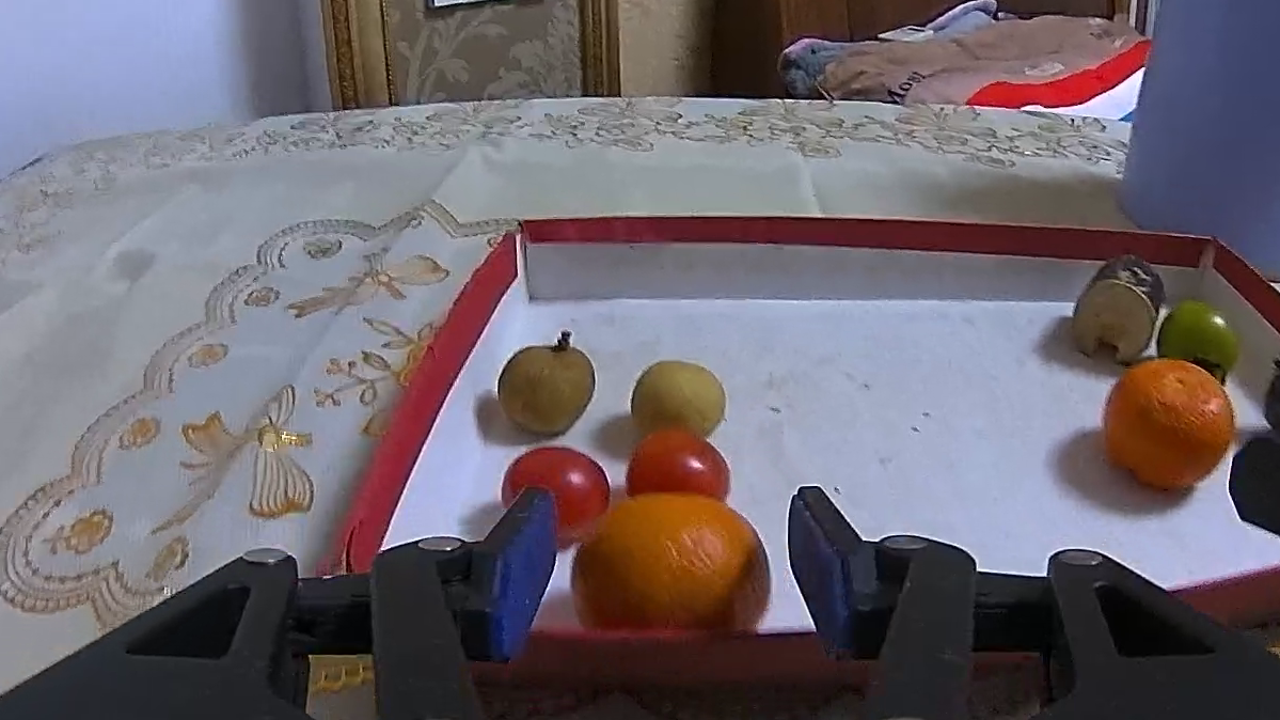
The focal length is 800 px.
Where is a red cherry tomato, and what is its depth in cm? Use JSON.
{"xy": [672, 458], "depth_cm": 19.4}
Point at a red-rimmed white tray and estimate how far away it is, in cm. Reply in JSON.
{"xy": [903, 366], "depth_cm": 27.9}
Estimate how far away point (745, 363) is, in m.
0.28
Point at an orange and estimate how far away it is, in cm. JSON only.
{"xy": [1164, 415], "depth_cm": 20.4}
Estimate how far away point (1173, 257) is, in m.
0.31
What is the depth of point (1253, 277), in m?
0.28
